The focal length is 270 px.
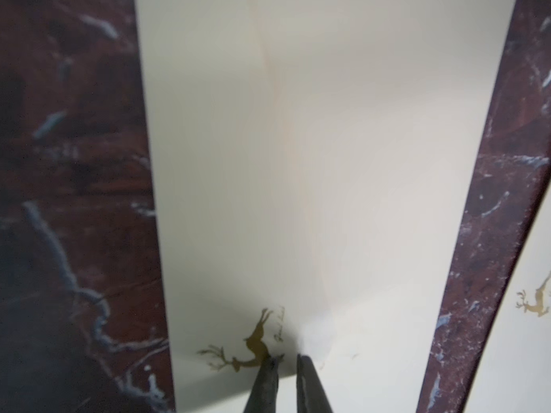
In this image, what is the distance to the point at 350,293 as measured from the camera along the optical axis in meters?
0.097

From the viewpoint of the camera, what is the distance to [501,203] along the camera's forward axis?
109mm

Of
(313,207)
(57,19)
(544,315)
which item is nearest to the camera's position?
(57,19)

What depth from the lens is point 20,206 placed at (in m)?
0.064

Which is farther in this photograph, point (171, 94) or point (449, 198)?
point (449, 198)

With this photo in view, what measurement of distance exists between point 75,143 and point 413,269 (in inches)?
4.52

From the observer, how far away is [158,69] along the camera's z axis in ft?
0.211

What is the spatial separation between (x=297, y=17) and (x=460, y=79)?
5.9 cm

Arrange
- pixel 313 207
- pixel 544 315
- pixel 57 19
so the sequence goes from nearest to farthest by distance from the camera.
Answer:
pixel 57 19 → pixel 313 207 → pixel 544 315

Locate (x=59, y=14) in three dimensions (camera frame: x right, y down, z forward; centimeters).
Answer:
(-4.4, -3.7, 5.8)

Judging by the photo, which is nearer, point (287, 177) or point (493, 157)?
point (287, 177)

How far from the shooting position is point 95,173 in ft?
0.217

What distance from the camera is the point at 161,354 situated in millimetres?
82

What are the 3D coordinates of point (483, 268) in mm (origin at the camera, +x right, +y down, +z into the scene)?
(94, 26, 116)

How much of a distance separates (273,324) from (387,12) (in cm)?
9.6

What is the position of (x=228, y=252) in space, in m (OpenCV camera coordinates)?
(-0.014, 0.013, 0.080)

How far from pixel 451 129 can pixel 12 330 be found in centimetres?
14.2

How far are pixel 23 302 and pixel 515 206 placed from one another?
175mm

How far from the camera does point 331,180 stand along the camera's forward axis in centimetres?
8.4

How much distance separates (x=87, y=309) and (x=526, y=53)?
0.531 feet

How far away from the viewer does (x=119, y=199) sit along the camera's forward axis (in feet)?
0.226

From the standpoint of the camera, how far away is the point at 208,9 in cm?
6.4
